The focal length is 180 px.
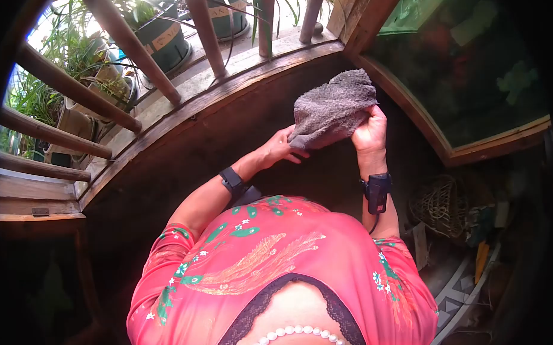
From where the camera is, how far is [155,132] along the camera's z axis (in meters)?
0.33

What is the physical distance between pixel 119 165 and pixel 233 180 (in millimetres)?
293

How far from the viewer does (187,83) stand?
34.3 cm

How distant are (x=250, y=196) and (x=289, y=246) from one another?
0.20m

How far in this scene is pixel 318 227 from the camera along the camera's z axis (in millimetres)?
231

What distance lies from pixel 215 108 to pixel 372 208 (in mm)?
374

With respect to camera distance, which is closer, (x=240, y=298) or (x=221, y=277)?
(x=240, y=298)

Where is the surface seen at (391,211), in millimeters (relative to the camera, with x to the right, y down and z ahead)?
(231, 79, 313)

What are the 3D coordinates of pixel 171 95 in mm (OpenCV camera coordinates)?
(-212, -157, 305)

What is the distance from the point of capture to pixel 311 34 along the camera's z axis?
34.5 cm

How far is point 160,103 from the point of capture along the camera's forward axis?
0.33 meters

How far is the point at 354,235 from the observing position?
22.7 cm

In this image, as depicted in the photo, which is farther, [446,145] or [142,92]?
[142,92]

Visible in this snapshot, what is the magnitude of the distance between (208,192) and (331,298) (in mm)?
273

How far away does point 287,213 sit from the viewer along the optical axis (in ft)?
0.85

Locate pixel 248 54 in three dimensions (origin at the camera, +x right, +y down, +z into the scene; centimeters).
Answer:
(-6.6, -27.6, 36.0)

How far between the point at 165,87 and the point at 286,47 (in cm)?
29.0

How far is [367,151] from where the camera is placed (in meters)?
0.30

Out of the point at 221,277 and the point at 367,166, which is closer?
the point at 221,277

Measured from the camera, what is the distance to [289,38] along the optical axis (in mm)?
376

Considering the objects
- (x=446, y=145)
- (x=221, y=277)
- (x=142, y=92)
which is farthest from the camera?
(x=142, y=92)

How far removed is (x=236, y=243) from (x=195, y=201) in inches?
5.92

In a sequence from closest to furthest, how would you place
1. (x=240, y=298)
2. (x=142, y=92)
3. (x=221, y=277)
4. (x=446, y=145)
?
(x=240, y=298)
(x=221, y=277)
(x=446, y=145)
(x=142, y=92)
